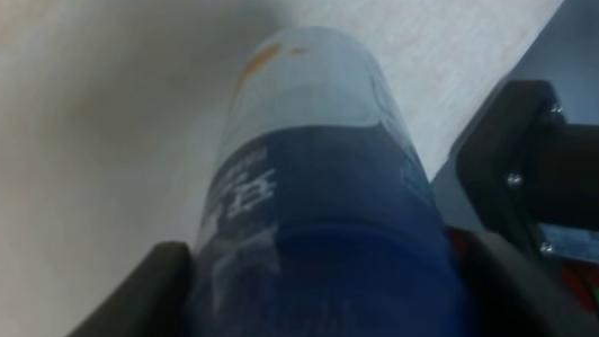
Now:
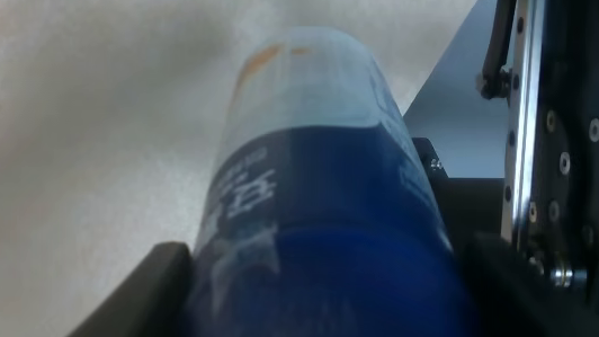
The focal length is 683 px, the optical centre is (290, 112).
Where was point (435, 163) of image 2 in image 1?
[556, 108]
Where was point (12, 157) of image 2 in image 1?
[138, 74]
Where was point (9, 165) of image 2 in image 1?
[135, 82]
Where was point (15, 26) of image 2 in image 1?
out of view
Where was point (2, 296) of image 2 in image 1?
[126, 208]
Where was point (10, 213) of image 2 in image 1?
[135, 129]
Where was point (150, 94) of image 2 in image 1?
[268, 19]
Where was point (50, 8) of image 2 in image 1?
out of view
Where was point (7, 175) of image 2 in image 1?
[133, 91]
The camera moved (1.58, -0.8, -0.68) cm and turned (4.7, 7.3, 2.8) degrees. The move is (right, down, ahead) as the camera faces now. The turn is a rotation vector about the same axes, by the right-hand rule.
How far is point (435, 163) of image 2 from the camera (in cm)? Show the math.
Match in image 1: (556, 108)
Lens distortion: small
Corrected for the turn = (556, 108) rotated by (-4.7, -7.3, -2.8) degrees = (461, 153)
Disparity in x = 461 - 435 = 26 px
Pixels from centre = 461 - 290 = 171 px
Depth = (focal length × move right - pixels from centre × move ahead) / disparity = (683 × 1.58 - 171 × (-0.68)) / 26 = (1079.14 - (-116.28)) / 26 = 1195.42 / 26 = 46.0 cm
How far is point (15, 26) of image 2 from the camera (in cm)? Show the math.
Match in image 1: out of view, so can't triangulate
Estimated depth ≈ 31.4 cm
